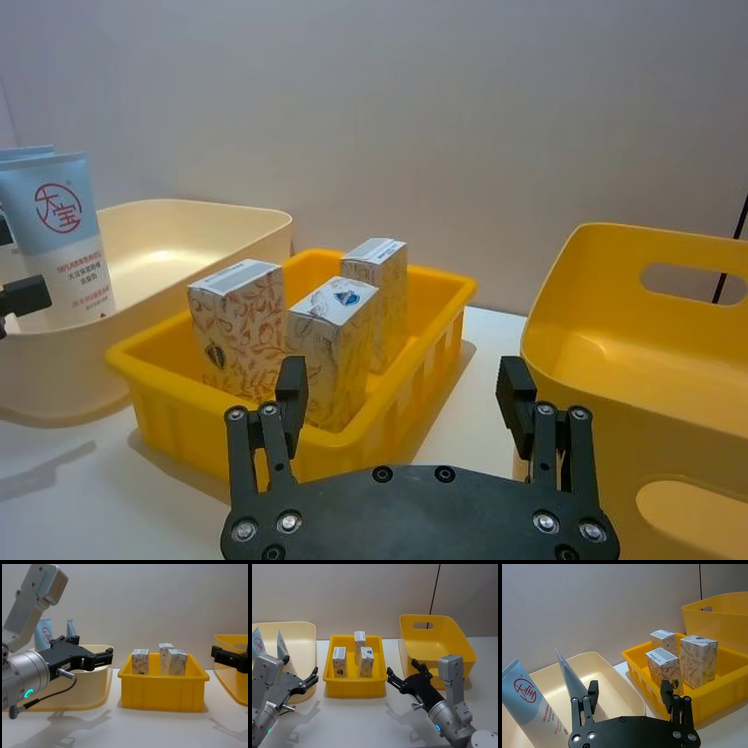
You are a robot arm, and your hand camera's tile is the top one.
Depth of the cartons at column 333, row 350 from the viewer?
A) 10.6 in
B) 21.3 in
A) 10.6 in
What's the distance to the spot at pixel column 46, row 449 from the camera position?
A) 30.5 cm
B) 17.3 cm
A) 30.5 cm
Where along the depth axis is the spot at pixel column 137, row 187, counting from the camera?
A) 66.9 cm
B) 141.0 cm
A) 66.9 cm
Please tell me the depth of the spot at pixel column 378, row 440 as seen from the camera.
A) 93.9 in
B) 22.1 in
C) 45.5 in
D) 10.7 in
D) 10.7 in
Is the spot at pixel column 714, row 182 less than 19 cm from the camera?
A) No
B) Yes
A) No
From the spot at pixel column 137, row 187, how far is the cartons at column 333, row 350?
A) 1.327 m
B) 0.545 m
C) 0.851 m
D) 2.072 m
B) 0.545 m
